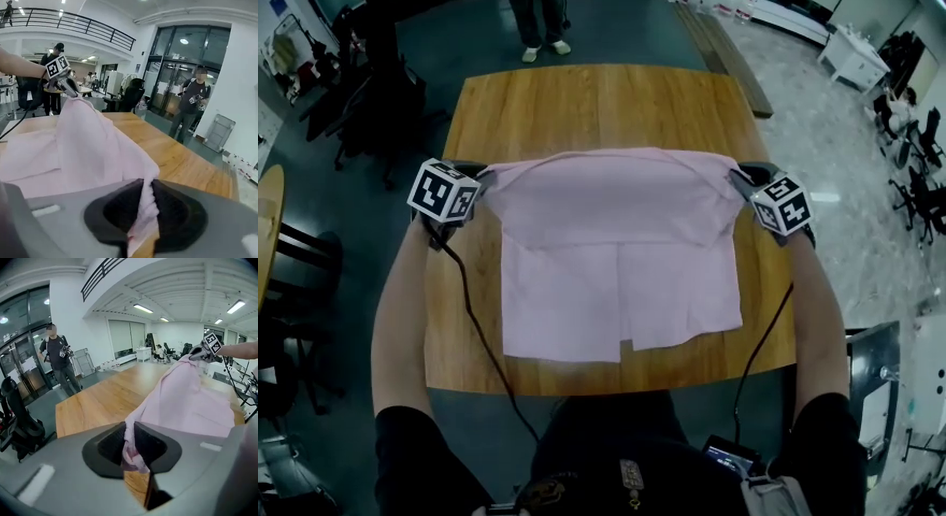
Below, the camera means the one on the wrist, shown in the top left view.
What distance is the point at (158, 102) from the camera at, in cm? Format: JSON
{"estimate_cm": 428.3}

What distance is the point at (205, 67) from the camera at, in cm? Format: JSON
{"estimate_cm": 242.2}

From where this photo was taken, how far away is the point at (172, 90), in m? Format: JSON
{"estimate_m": 3.648}

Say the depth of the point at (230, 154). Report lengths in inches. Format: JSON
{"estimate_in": 74.1}

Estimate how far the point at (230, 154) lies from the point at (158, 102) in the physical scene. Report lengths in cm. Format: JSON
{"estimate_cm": 363.7}

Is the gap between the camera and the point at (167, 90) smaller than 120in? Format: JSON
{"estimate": false}

